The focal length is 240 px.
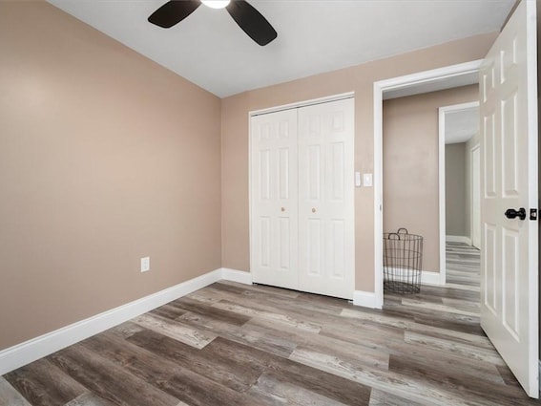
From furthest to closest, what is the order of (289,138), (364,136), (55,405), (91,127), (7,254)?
(289,138)
(364,136)
(91,127)
(7,254)
(55,405)

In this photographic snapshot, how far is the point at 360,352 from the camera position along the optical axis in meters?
1.66

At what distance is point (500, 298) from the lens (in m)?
1.54

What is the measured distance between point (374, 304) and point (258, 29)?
249cm

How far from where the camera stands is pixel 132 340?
1.86 m

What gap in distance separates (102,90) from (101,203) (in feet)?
3.04

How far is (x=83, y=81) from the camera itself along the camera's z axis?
6.19ft

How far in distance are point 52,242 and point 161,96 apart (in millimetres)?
1621

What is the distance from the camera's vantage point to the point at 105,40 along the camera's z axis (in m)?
2.02

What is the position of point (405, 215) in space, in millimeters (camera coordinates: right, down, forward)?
(1782, 163, 3170)

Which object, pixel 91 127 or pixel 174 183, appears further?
pixel 174 183

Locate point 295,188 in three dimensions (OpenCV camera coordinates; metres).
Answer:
(0.29, -0.17, 2.82)

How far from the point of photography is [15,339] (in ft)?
5.10

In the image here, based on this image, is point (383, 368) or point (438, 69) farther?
point (438, 69)

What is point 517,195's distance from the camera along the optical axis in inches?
52.2

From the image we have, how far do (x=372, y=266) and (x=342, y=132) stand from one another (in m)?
1.39

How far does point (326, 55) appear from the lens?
7.52 feet

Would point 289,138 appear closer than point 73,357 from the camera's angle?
No

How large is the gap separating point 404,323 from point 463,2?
2.44 meters

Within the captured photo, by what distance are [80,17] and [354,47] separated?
2.18 meters

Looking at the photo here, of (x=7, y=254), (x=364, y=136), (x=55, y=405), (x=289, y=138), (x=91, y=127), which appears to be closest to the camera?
(x=55, y=405)

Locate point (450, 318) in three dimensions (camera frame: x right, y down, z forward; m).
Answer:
(1.58, 1.01, 2.11)

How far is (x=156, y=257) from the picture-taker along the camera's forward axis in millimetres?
2447
